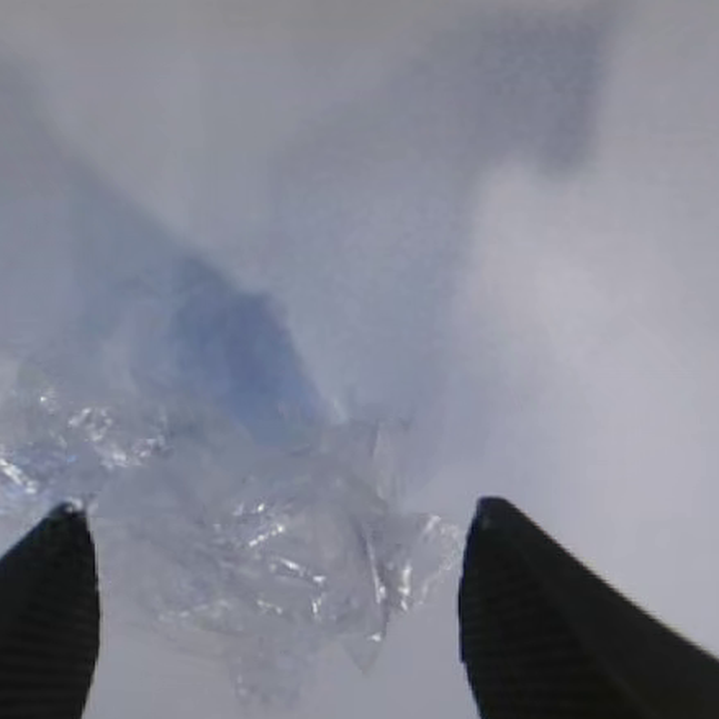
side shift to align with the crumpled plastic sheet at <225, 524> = 0.010 m to the left.
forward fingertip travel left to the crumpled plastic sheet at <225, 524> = 0.037 m.
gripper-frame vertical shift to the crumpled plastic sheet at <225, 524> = 0.027 m down.
